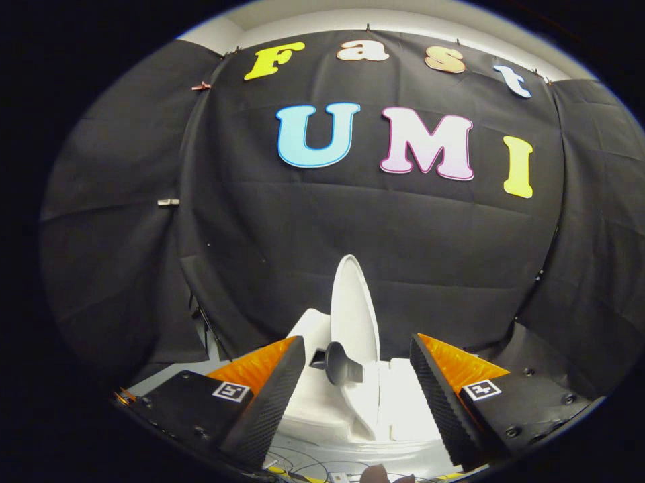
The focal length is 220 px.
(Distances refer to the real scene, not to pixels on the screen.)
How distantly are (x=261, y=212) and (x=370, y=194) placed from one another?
46.9cm

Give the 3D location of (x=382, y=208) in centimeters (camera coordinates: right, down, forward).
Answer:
(22.4, -14.6, 78.8)

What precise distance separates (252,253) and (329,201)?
448mm

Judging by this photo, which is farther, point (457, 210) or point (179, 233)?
point (179, 233)

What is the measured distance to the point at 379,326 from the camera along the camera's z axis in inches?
37.11

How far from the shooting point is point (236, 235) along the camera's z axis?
0.971 meters

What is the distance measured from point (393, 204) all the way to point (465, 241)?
1.141ft

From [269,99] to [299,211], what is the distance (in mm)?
659

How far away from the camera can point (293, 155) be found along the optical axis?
816 millimetres

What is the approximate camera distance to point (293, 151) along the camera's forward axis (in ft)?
2.664

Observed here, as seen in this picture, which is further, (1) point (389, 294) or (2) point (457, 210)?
(1) point (389, 294)

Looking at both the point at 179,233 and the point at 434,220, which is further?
the point at 179,233

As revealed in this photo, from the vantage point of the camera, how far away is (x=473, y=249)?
729 millimetres

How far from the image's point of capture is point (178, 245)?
943 millimetres

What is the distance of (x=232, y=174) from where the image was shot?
0.897 metres

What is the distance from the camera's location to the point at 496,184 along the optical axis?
63.2cm

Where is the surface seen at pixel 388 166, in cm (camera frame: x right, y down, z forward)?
(23.8, -33.0, 74.2)
